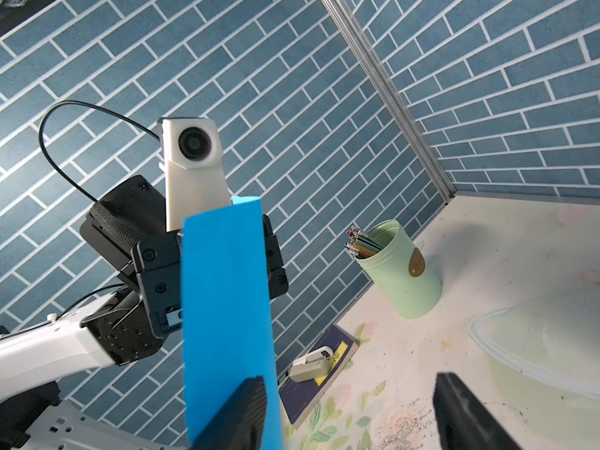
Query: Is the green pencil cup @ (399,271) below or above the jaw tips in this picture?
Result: The green pencil cup @ (399,271) appears above the jaw tips in the picture.
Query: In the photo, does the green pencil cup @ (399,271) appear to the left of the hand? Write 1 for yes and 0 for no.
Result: 0
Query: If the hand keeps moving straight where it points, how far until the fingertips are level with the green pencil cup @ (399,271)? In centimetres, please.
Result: About 36.8 centimetres along the axis.
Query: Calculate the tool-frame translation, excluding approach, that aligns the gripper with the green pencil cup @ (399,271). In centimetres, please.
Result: Move the gripper 10.0 centimetres to the right and 22.1 centimetres down.
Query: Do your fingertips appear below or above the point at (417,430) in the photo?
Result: In the photo, the fingertips are above the point at (417,430).
